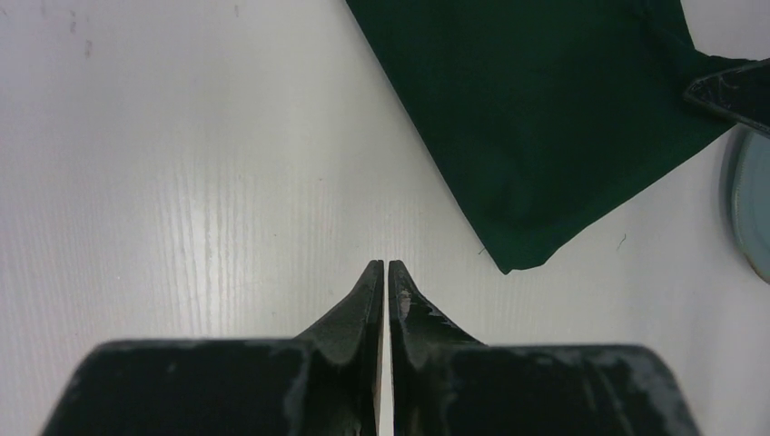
L/R offset to the blue-grey plate at x=749, y=213 from the tips?
a. 33.3 cm right
b. 33.3 cm left
Answer: a
What forward advance puts the fingertips level with the blue-grey plate at x=749, y=213?
a. 7.3 cm
b. 14.9 cm
c. 3.6 cm
Answer: b
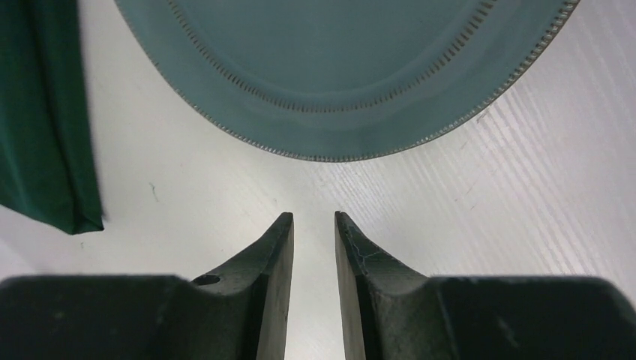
L/R offset to the blue-grey plate at x=337, y=80 from the tips? Use cm.
Answer: 1.2 cm right
What forward advance puts the fingertips level with the blue-grey plate at x=337, y=80?
a. 14.2 cm
b. 6.7 cm
Answer: b
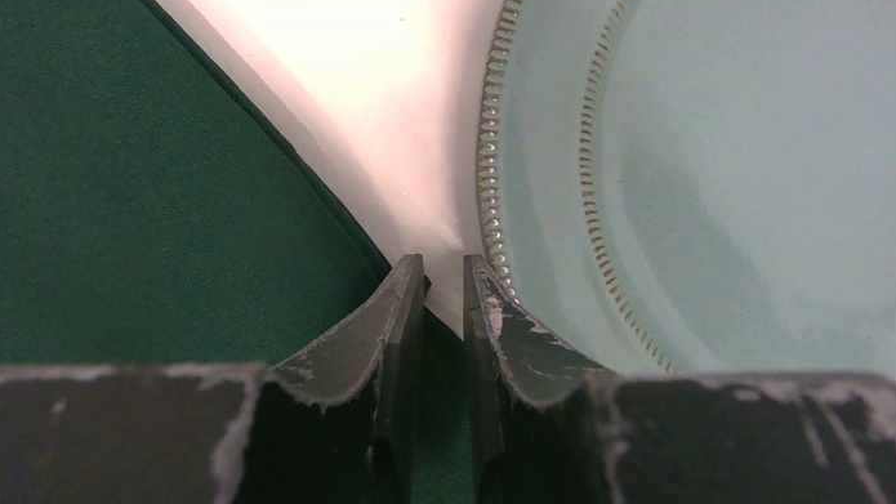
L/R offset to the plate at x=731, y=168 from the tips?
a. 7.9 cm left
b. 7.9 cm right
Answer: b
What forward advance puts the fingertips level with the plate at x=731, y=168? Use cm.
Answer: 2.1 cm
